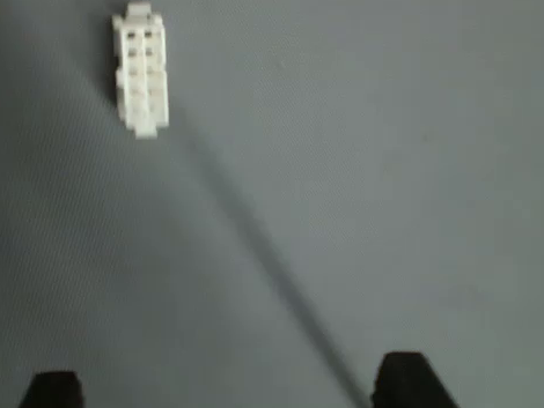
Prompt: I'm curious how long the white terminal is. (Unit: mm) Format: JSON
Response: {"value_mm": 34}

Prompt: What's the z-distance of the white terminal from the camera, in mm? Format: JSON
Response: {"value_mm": 165}

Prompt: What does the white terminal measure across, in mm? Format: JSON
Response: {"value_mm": 12}

